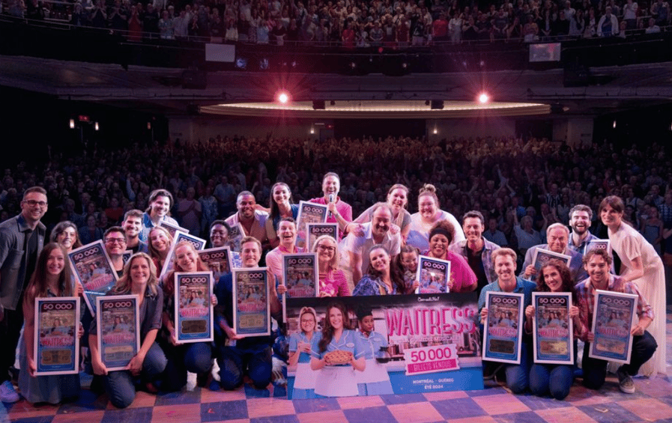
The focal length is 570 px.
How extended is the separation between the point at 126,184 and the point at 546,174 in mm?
9413

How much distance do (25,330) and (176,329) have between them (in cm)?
106

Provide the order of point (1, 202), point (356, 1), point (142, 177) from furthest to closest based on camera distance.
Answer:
point (356, 1) > point (142, 177) > point (1, 202)

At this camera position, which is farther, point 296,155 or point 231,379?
point 296,155

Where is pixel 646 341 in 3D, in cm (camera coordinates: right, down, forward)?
(246, 103, 448)

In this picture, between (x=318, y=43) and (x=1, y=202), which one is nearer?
(x=1, y=202)

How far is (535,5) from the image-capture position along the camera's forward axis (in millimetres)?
15069

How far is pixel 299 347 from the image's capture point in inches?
167

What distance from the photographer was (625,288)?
434 centimetres

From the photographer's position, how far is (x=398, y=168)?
1414 cm

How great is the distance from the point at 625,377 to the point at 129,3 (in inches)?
552

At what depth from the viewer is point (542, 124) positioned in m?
22.8

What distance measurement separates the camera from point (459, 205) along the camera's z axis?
11.0 metres

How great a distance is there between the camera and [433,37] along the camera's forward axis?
15666 millimetres

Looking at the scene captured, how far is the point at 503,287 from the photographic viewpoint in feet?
14.7

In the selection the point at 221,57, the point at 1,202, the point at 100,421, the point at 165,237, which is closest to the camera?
the point at 100,421

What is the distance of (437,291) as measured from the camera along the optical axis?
4532mm

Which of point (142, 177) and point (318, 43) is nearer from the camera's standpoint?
point (142, 177)

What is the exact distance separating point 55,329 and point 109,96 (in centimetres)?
1324

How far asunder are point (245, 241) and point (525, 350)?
241 cm

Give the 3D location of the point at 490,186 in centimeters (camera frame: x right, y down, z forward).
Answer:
(318, -51, 1168)

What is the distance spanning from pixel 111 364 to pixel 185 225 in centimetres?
618

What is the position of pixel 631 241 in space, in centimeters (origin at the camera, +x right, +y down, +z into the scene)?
(246, 25, 471)
